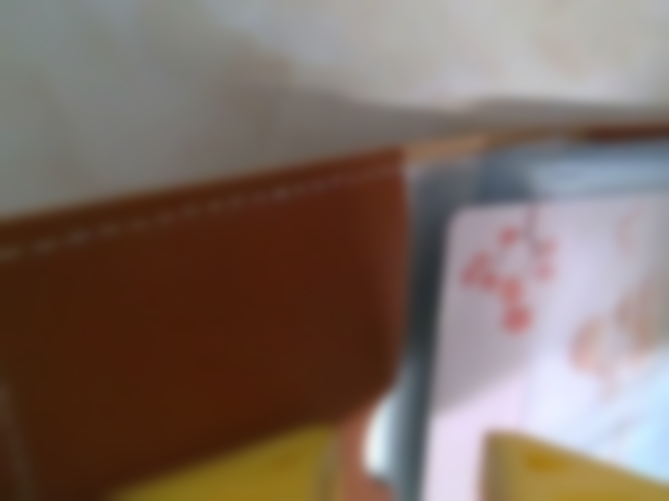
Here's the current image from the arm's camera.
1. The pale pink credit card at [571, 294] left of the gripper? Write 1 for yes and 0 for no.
0
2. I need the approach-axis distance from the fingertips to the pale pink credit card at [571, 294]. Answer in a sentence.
The pale pink credit card at [571, 294] lies ahead of the gripper tips, along the gripper axis, by 0.8 inches.
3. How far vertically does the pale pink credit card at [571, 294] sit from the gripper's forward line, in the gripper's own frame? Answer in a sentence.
Relative to where the jaws point in the wrist view, the pale pink credit card at [571, 294] is 0.6 inches up.
